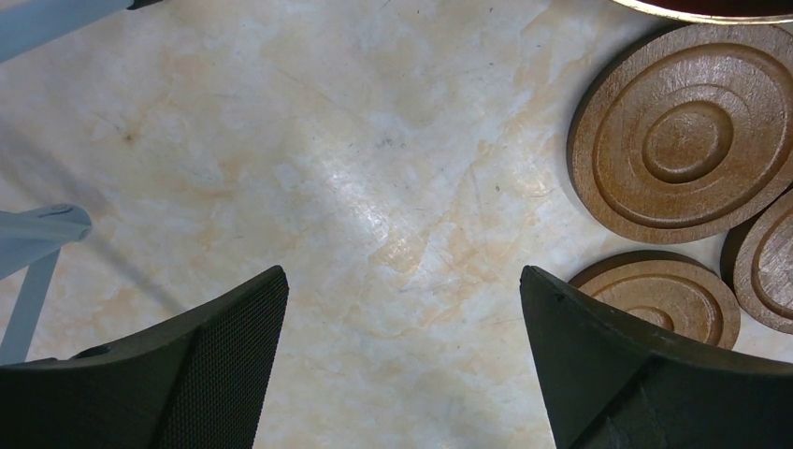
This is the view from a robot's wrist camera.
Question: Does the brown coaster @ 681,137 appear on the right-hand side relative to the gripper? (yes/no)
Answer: yes

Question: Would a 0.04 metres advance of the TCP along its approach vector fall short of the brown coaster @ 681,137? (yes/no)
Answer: yes

